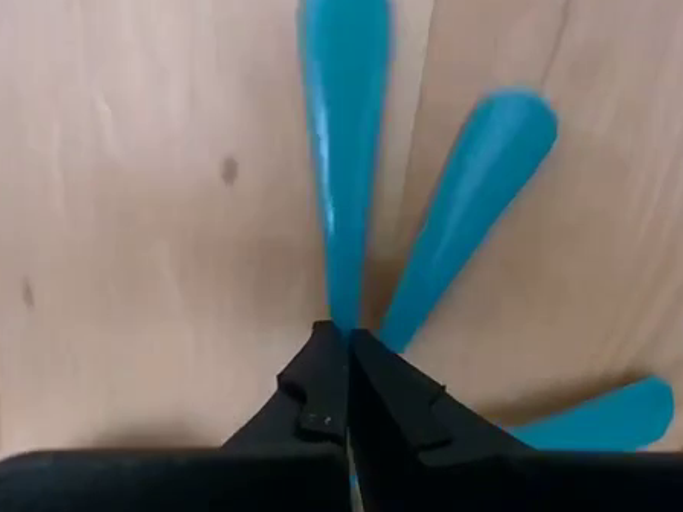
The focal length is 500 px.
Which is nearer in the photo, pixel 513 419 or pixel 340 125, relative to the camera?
pixel 340 125

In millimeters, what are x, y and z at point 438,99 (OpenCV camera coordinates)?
(19, -31, 98)

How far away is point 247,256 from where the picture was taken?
0.350ft

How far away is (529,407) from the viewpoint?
0.392 ft

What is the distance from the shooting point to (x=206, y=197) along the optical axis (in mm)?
103

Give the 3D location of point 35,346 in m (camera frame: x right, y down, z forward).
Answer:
(-0.072, 0.021, 0.111)

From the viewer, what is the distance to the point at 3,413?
11.5 centimetres

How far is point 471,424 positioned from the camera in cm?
6.5

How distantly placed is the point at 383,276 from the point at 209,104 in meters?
0.05

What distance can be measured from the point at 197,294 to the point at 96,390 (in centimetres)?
3.6

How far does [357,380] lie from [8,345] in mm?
84

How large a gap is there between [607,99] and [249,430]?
0.09m

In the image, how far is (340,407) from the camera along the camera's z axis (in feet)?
0.23

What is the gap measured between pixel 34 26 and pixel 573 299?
125 mm

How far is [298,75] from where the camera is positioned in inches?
3.79

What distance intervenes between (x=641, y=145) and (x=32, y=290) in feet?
0.44

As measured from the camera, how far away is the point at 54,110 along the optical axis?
0.317 feet

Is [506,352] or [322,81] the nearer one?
[322,81]

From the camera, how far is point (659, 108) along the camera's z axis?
0.334ft

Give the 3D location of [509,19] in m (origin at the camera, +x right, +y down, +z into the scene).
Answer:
(0.032, -0.045, 0.096)
